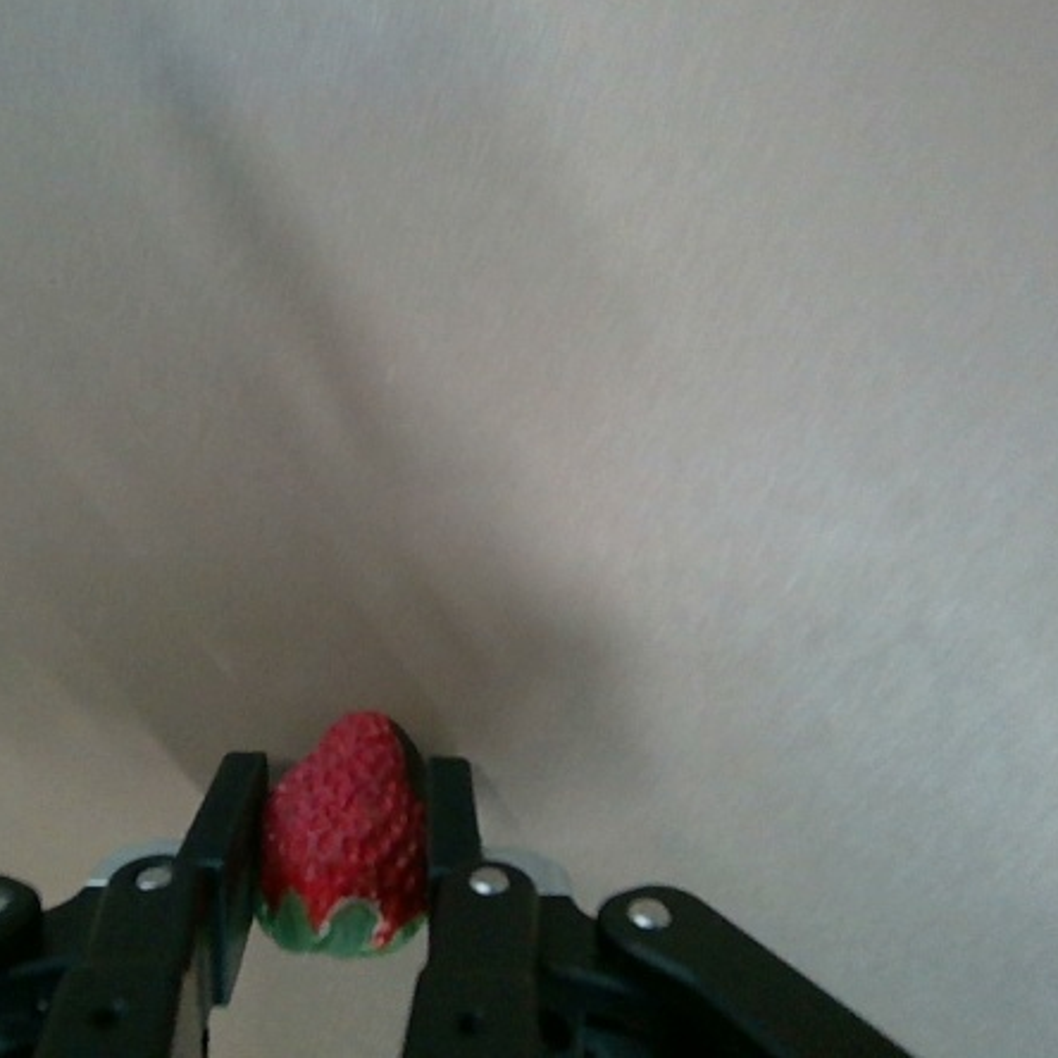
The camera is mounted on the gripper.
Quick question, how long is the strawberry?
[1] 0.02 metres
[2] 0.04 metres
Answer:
[2] 0.04 metres
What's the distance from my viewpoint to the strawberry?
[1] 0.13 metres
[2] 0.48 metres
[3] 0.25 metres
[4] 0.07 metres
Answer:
[1] 0.13 metres
